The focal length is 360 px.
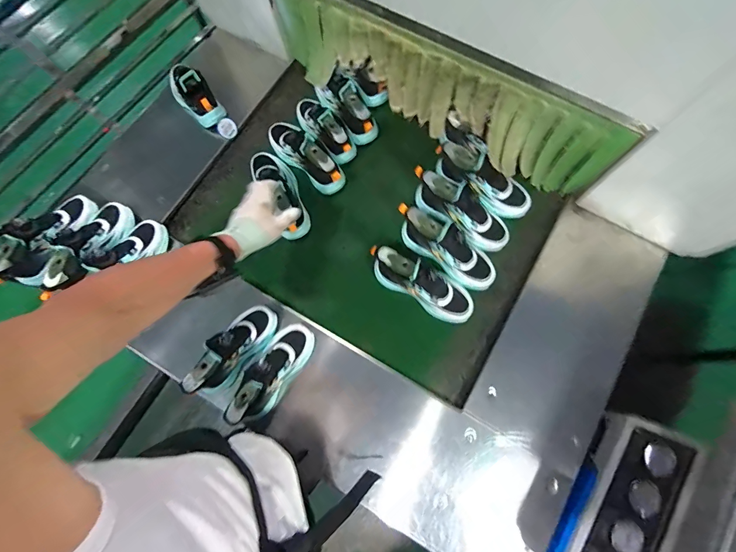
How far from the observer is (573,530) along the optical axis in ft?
2.432

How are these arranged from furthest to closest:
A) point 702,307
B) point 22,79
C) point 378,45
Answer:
point 702,307
point 22,79
point 378,45

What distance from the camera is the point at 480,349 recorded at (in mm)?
766

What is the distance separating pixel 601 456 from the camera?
781mm

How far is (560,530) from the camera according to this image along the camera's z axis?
76.2 cm

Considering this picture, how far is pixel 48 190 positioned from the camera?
3.350ft

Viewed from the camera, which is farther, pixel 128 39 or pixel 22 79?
pixel 128 39

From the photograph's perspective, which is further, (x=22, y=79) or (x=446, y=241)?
(x=22, y=79)

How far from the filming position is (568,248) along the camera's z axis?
770 mm

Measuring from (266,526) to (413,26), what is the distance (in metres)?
0.825

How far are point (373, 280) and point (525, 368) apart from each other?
1.242 feet

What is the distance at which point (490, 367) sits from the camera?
29.13 inches

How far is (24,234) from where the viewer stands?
2.421ft

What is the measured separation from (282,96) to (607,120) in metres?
0.747

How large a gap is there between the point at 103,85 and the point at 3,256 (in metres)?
0.663

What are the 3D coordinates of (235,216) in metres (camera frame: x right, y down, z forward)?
(-0.224, -0.101, 0.619)

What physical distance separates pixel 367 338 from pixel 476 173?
43.3 centimetres

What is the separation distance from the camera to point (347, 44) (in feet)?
2.600

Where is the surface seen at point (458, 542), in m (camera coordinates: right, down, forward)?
(0.169, 0.494, 0.662)

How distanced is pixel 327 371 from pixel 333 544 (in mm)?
614

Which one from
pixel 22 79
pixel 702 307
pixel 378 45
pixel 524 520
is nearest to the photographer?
pixel 524 520

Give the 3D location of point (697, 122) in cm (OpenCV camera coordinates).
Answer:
(49.6, -23.1, 51.8)
